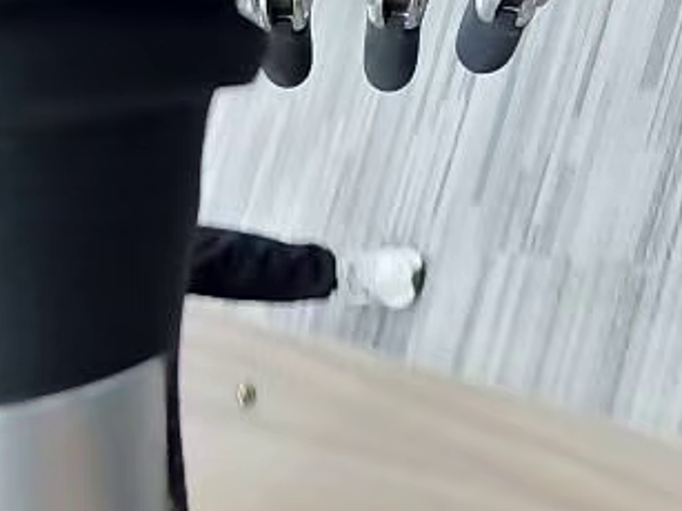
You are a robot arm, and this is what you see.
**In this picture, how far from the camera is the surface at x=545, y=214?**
109.7 centimeters

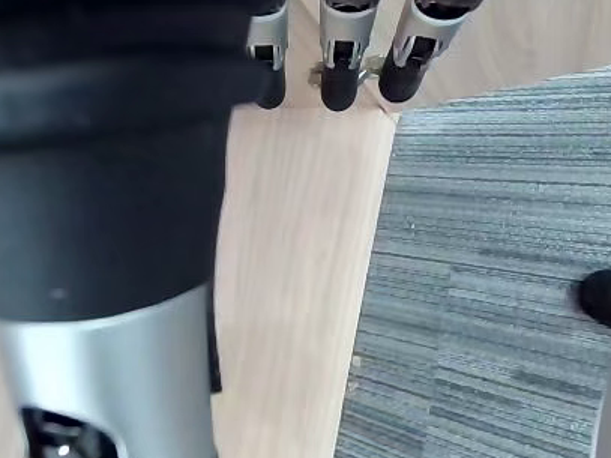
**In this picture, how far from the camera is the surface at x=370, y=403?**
67.2 centimeters

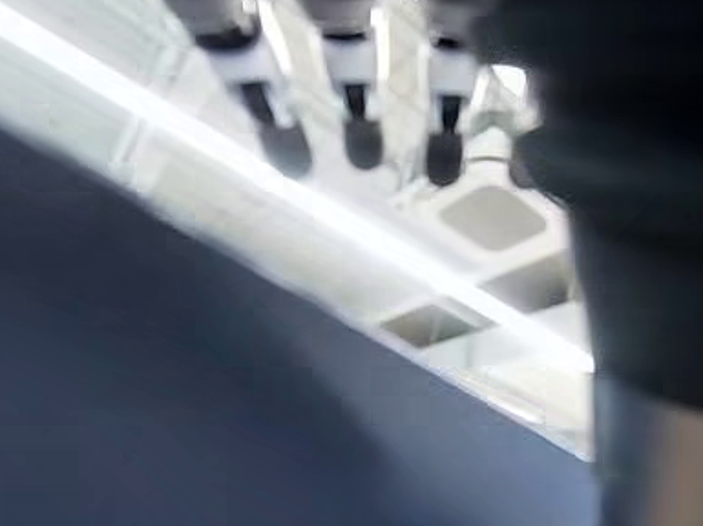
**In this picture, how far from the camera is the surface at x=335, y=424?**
9.2 centimeters

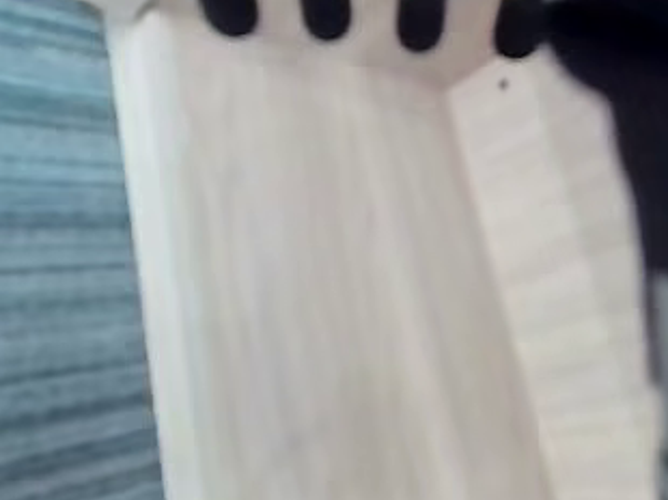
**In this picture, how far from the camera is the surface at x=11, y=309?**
45.9 centimeters

